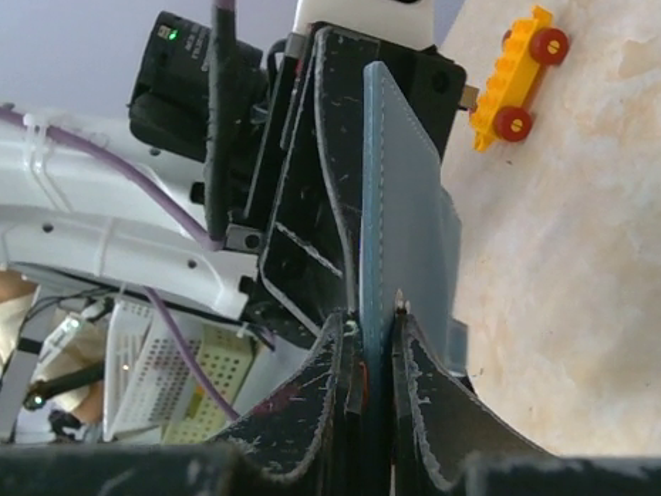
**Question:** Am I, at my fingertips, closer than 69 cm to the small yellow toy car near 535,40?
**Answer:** Yes.

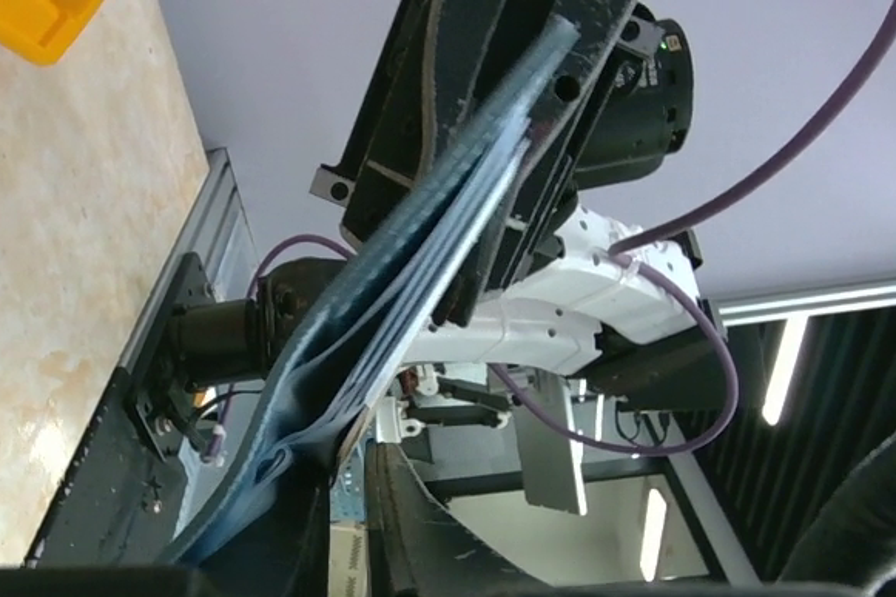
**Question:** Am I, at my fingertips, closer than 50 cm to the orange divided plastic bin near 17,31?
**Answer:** Yes.

